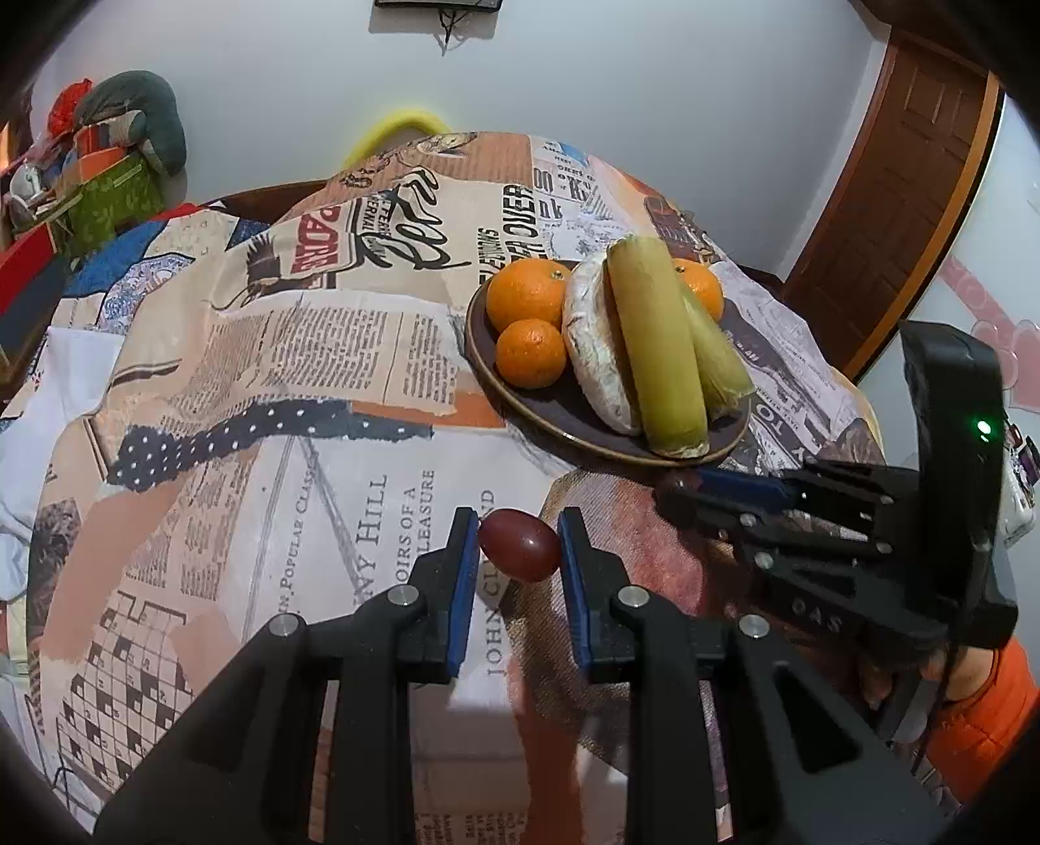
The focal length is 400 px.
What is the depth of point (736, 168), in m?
1.400
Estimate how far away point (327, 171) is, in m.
1.104
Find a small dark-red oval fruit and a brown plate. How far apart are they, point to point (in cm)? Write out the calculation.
Small dark-red oval fruit: pixel (514, 541), depth ≈ 11.1 cm
Brown plate: pixel (561, 409), depth ≈ 21.5 cm
Difference across the image ≈ 4.7 cm
Depth difference = 21.5 - 11.1 = 10.4 cm
Distance = √(difference across the image² + depth difference²) = √(4.7² + 10.4²) = 11.4 cm
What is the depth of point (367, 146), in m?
1.058
